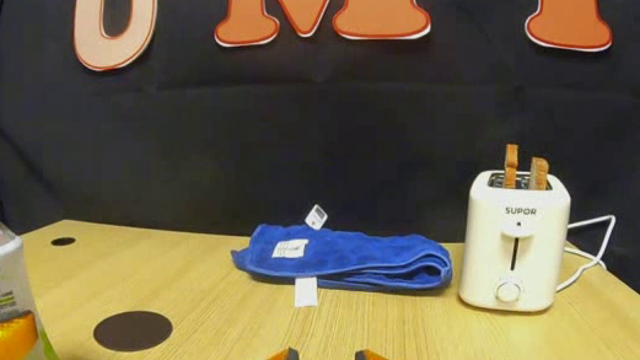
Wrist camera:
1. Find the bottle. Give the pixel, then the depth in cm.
[5, 306], 18.0 cm
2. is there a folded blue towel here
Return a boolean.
True
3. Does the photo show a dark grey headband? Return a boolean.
False
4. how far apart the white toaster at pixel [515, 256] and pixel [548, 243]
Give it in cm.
About 4.0 cm.
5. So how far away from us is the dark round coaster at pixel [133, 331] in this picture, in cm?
About 37.2 cm.
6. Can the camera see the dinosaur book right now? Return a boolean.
False
